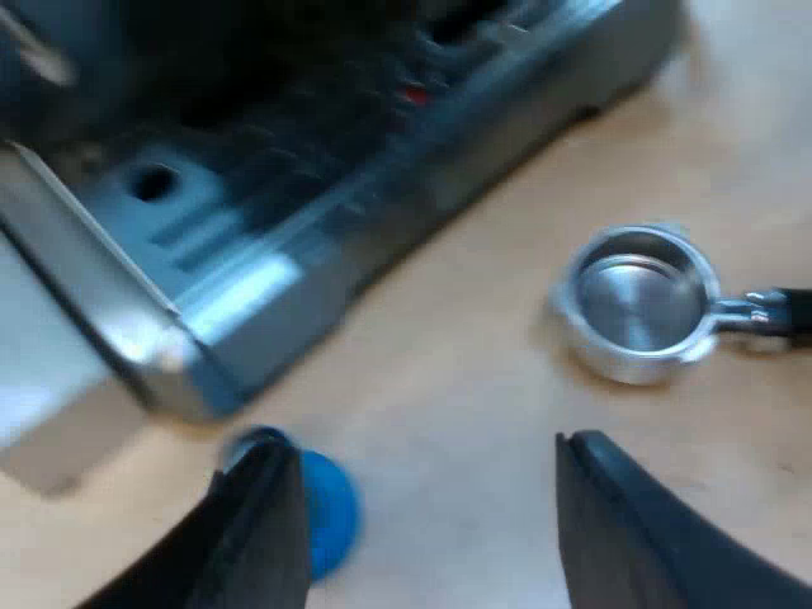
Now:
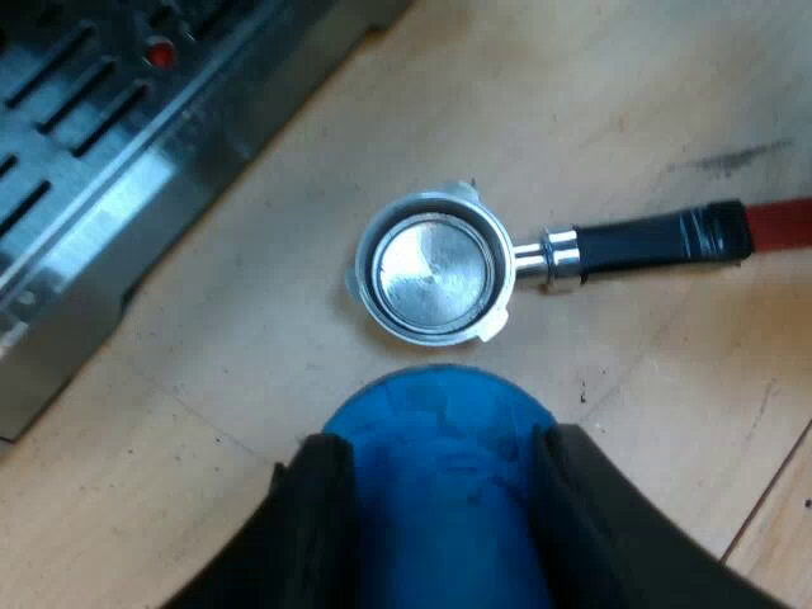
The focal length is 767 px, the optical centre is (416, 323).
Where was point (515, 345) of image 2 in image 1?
[707, 398]
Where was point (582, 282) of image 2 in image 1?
[788, 345]
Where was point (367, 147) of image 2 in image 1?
[572, 209]
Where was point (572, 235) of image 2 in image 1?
[778, 295]
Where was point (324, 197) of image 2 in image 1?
[527, 244]
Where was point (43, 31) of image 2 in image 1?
[326, 69]
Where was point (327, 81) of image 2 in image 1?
[542, 155]
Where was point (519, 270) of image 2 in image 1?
[720, 323]
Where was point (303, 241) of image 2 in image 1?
[504, 278]
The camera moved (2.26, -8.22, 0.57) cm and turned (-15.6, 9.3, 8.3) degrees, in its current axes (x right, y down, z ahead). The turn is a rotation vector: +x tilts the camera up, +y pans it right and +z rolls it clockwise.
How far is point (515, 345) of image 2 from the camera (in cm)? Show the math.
In image 1: (707, 398)
Lens distortion: small
Corrected for the turn = (707, 398) rotated by (15.6, -9.3, -8.3) degrees = (568, 156)
Shift in y = 156 - 345 = -189 px
Pixels from centre = 156 - 323 = -167 px
Depth = (focal length * move down - pixels from centre * move ahead) / shift = (767 * (-8.22) - (-167) * 0.57) / (-189) = (-6304.74 - (-95.19)) / (-189) = -6209.55 / (-189) = 32.9 cm
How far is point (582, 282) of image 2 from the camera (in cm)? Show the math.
In image 1: (788, 345)
Lens distortion: small
Corrected for the turn = (788, 345) rotated by (15.6, -9.3, -8.3) degrees = (639, 93)
Shift in y = 93 - 282 = -189 px
Pixels from centre = 93 - 323 = -230 px
Depth = (focal length * move down - pixels from centre * move ahead) / shift = (767 * (-8.22) - (-230) * 0.57) / (-189) = (-6304.74 - (-131.1)) / (-189) = -6173.64 / (-189) = 32.7 cm
